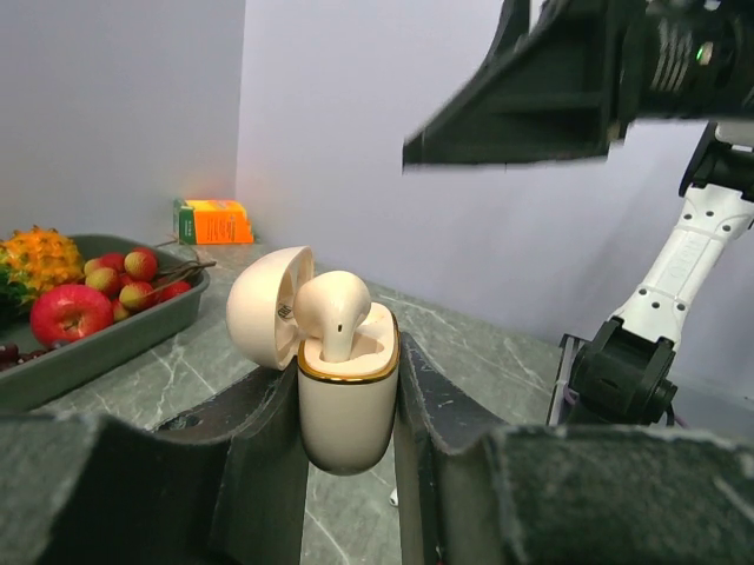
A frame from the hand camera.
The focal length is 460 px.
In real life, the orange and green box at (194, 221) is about 139 millimetres long.
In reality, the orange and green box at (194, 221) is 83 millimetres wide.
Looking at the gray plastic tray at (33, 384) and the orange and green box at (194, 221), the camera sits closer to the gray plastic tray.
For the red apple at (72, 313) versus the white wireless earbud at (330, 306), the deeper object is the red apple.
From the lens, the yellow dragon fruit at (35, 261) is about 536 millimetres away.
